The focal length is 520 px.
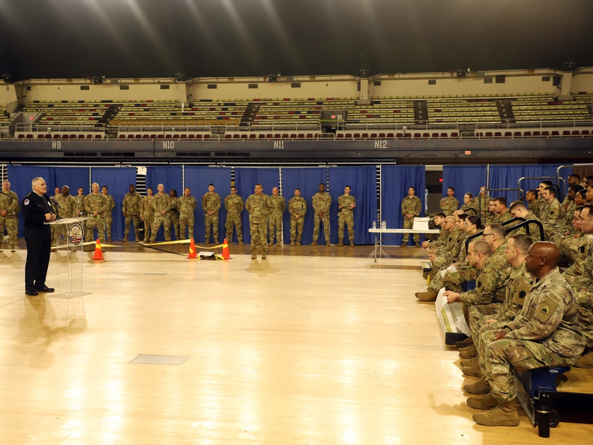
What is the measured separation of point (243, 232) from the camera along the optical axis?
584 inches

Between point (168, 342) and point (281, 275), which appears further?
point (281, 275)

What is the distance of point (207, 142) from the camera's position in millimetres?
18740

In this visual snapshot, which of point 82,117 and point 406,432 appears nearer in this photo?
point 406,432

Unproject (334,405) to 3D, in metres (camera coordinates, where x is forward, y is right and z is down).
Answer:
(3.64, 0.26, 1.29)

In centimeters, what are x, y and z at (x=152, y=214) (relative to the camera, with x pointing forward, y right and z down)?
(1462, -407, -22)

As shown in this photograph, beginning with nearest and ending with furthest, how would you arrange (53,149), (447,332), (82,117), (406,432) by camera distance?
1. (406,432)
2. (447,332)
3. (53,149)
4. (82,117)

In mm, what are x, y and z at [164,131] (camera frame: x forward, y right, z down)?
(20681, -5273, -3628)

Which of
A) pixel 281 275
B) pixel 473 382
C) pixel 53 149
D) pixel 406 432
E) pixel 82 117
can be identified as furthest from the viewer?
pixel 82 117

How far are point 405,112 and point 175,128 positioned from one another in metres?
9.42

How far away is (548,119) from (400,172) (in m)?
9.07

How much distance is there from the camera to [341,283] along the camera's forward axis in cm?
849

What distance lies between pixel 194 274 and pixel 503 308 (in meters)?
6.36

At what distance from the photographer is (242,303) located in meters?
7.00

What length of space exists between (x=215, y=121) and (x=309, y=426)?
19.8 metres

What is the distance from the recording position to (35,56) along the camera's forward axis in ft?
79.4

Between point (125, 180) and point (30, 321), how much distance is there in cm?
991

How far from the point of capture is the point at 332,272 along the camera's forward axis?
963 cm

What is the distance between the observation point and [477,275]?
15.4 feet

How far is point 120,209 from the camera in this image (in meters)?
15.4

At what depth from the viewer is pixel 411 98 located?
23257mm

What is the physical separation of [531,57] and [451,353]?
826 inches

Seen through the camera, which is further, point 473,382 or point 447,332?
point 447,332
